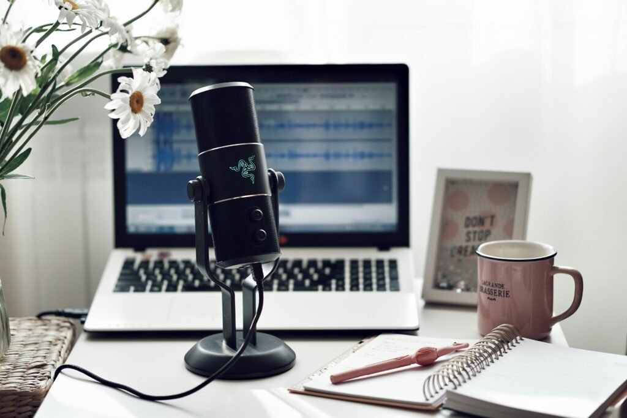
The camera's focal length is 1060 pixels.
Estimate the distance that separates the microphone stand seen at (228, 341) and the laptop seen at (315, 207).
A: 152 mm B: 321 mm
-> B
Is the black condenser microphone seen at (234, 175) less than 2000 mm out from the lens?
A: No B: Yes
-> B
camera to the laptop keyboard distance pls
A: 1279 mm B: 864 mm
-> A
